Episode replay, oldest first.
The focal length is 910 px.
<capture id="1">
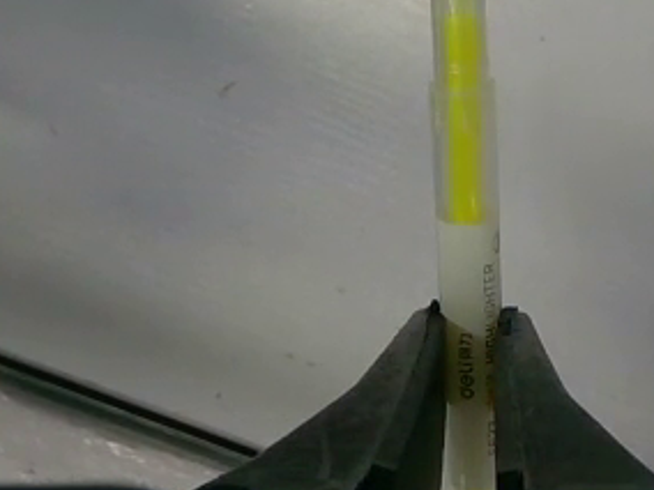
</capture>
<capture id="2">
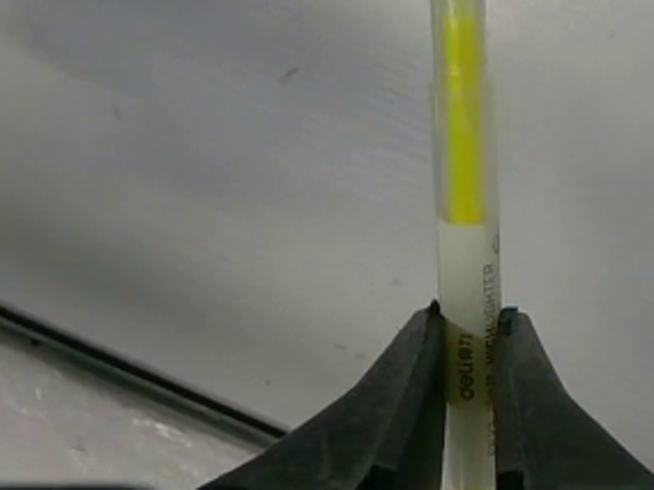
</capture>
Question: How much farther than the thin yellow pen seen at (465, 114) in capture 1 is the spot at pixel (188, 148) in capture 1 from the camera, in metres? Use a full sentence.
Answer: From the viewpoint, the spot at pixel (188, 148) in capture 1 is farther than the thin yellow pen seen at (465, 114) in capture 1 by approximately 0.170m.

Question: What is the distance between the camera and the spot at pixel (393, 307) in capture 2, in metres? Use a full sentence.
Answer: The depth of the spot at pixel (393, 307) in capture 2 is 0.291m.

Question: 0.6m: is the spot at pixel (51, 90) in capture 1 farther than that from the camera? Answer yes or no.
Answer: No

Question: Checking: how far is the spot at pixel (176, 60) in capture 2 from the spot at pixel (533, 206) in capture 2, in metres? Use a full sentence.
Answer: The Euclidean distance from the spot at pixel (176, 60) in capture 2 to the spot at pixel (533, 206) in capture 2 measures 0.121m.

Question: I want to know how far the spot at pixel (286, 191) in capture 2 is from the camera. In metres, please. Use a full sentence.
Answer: The estimated depth of the spot at pixel (286, 191) in capture 2 from the camera is 0.294m.

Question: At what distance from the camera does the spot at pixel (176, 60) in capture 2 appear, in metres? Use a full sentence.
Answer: Seen from the camera, the spot at pixel (176, 60) in capture 2 lies at a depth of 0.296m.

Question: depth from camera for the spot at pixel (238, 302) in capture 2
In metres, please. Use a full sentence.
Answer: The distance between the lens and the spot at pixel (238, 302) in capture 2 is 0.306m.

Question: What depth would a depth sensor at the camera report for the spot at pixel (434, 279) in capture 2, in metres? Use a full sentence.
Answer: The spot at pixel (434, 279) in capture 2 has a depth from the camera of 0.286m.

